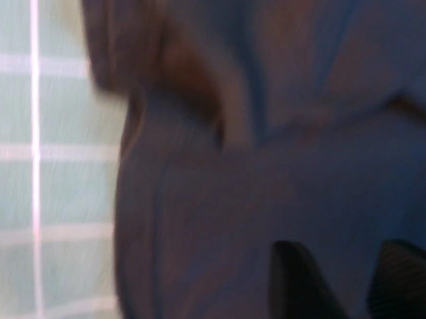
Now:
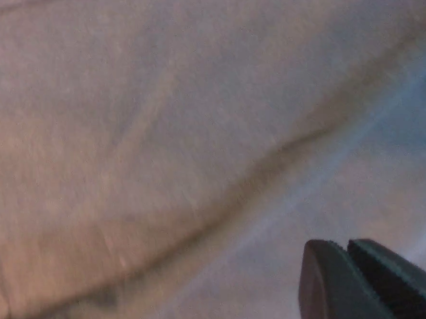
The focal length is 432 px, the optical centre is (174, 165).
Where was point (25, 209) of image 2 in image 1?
out of view
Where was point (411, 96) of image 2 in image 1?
out of view
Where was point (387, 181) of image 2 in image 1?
out of view
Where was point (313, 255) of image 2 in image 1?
on the gripper
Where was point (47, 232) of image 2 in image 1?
out of view
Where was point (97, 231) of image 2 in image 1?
out of view
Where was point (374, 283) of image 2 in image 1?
on the gripper
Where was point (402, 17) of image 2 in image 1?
out of view
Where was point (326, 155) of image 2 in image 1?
out of view
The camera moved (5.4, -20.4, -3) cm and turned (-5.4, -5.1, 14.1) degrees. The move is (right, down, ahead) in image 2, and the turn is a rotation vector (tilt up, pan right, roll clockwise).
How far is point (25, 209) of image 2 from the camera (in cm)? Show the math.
Same point in image 1: out of view, so can't triangulate
Estimated depth ≈ 18.2 cm
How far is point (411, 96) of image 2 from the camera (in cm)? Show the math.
Same point in image 1: out of view, so can't triangulate
Estimated depth ≈ 21.5 cm
